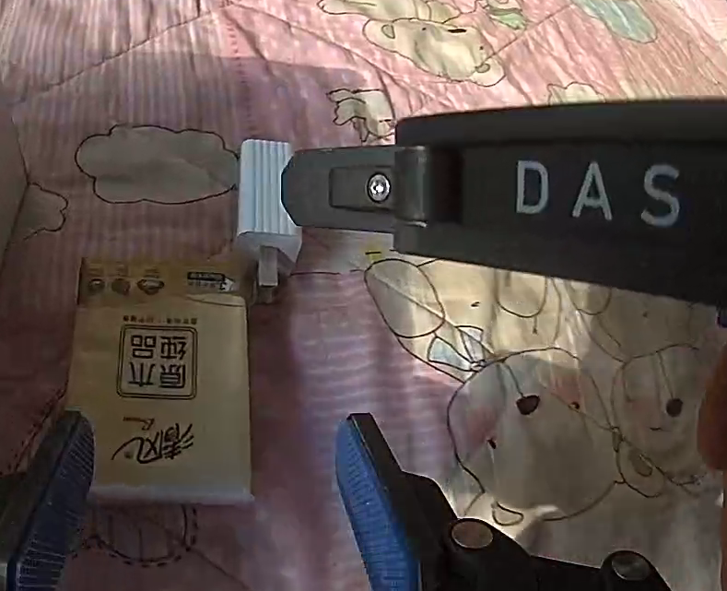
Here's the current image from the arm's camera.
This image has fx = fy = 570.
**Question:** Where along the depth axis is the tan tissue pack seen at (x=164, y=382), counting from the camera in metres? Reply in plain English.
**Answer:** The range from the camera to the tan tissue pack seen at (x=164, y=382) is 0.153 m.

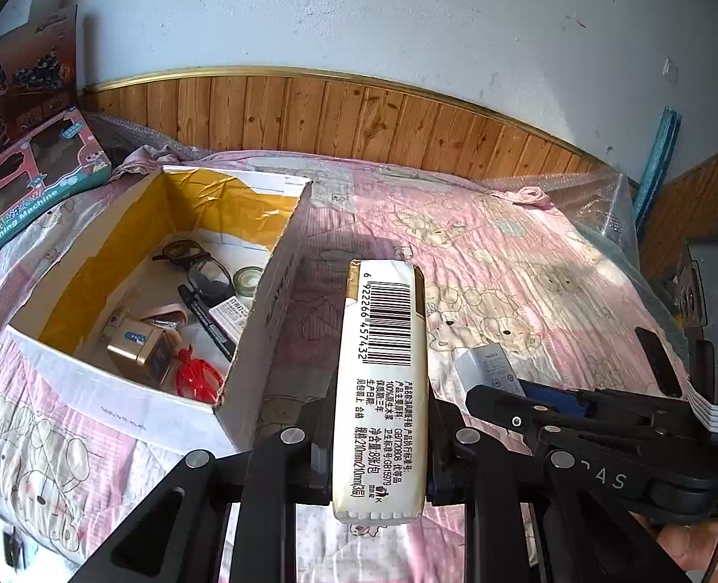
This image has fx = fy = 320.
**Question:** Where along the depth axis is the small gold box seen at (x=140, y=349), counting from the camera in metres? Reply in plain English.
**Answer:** The range from the camera to the small gold box seen at (x=140, y=349) is 0.237 m.

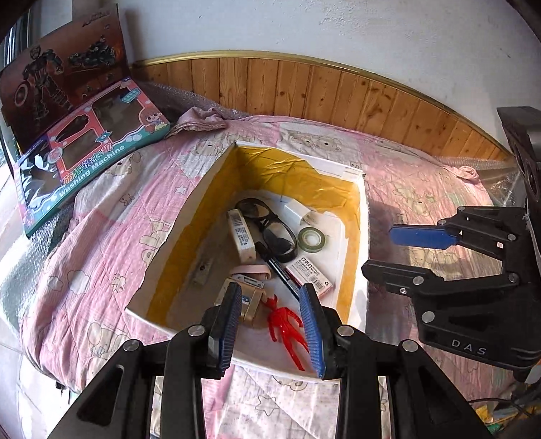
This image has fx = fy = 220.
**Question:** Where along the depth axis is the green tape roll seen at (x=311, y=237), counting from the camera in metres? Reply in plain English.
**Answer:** The range from the camera to the green tape roll seen at (x=311, y=237) is 0.387 m.

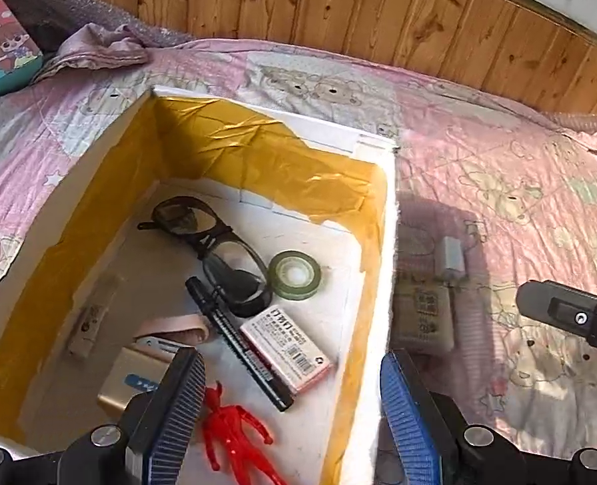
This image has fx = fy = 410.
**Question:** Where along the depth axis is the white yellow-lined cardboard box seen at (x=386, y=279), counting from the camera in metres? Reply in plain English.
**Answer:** The range from the camera to the white yellow-lined cardboard box seen at (x=386, y=279) is 0.241 m.

